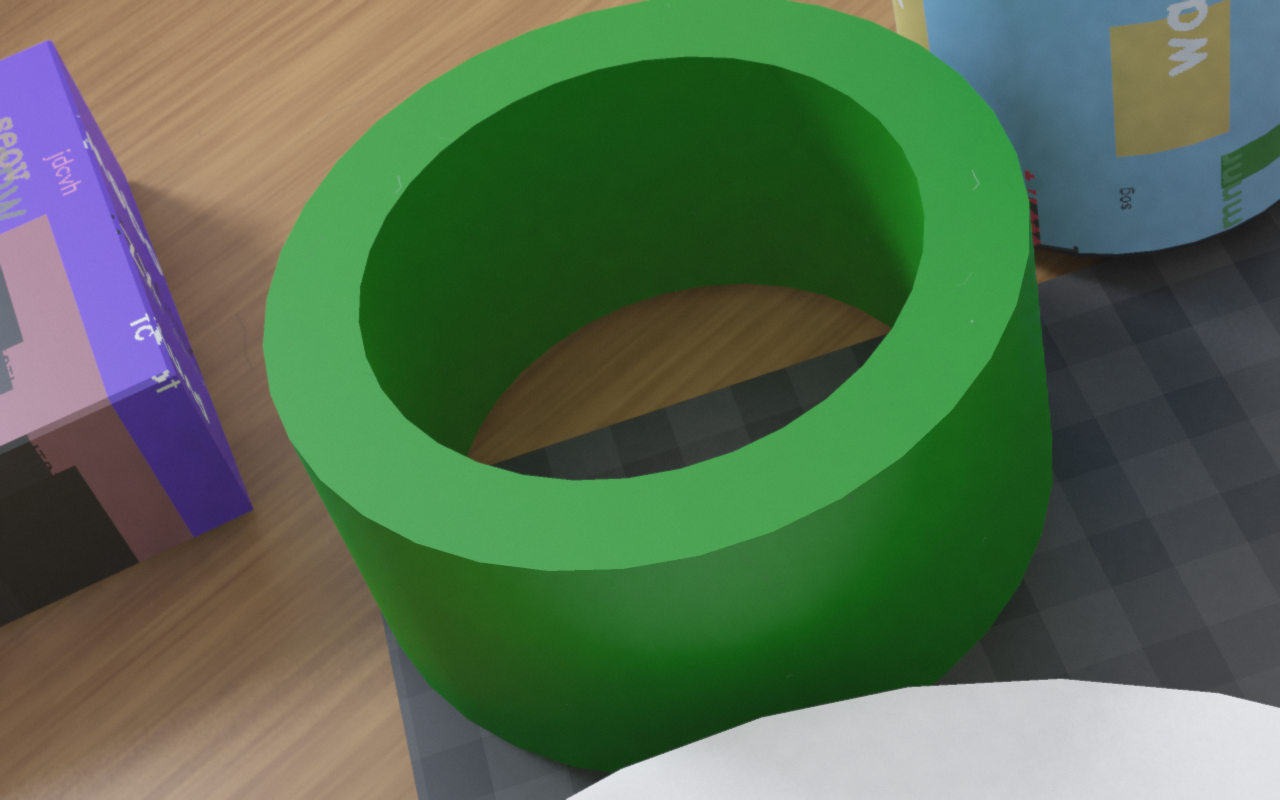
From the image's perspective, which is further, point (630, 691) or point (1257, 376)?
point (1257, 376)

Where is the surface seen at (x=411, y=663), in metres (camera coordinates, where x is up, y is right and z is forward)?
(-0.038, -0.033, 0.302)

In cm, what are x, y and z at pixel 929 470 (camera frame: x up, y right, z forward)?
(-0.8, 3.5, 25.2)

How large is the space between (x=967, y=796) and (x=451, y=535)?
0.069m

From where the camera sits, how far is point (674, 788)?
25.3cm

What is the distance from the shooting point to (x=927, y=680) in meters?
0.280

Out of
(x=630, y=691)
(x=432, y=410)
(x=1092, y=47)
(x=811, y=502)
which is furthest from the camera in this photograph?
(x=432, y=410)

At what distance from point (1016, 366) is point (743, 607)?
0.153ft

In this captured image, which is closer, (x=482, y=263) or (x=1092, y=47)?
(x=1092, y=47)

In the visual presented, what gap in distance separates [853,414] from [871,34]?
0.225ft

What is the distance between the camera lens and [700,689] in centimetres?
26.4

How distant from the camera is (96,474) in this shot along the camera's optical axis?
0.311 meters

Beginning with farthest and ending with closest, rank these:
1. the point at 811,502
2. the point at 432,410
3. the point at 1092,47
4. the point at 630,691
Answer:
the point at 432,410 → the point at 1092,47 → the point at 630,691 → the point at 811,502

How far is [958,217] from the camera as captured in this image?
269 mm

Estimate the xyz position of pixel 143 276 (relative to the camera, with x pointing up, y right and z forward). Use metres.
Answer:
(0.019, -0.077, 0.326)

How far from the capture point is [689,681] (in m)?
0.263

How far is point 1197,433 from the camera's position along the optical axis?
0.981 ft

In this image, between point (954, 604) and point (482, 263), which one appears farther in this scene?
point (482, 263)

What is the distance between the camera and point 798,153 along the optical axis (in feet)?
1.008

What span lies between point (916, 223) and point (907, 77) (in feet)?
0.066

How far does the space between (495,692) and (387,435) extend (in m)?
0.038

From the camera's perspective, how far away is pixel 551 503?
0.829ft

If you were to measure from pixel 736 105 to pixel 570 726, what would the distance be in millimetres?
93
